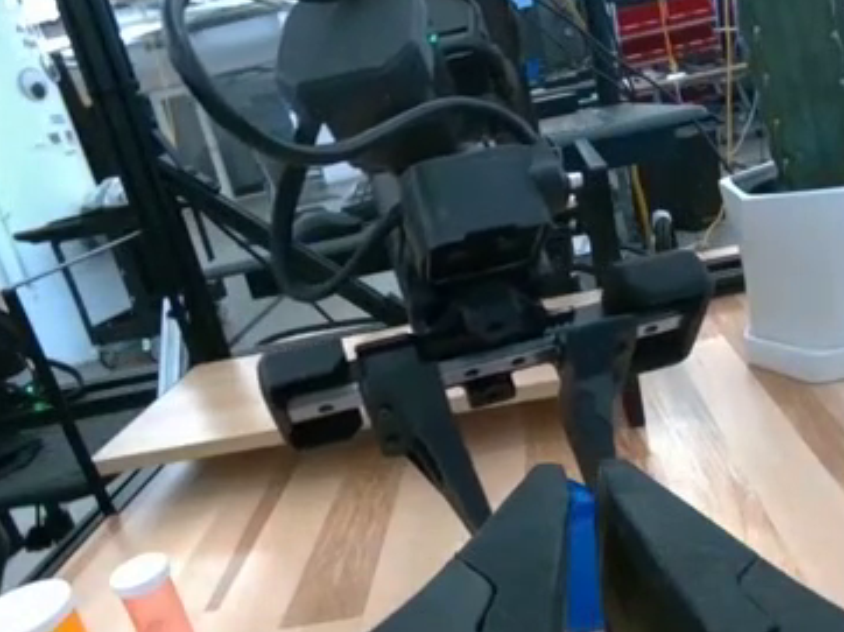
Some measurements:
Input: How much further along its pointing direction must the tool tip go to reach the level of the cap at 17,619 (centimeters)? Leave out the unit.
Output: 18.9
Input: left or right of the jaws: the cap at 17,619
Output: left
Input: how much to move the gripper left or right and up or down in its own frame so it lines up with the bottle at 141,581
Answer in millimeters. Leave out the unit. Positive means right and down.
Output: [-192, 175]
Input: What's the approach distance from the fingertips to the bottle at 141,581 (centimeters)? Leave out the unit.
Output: 21.4
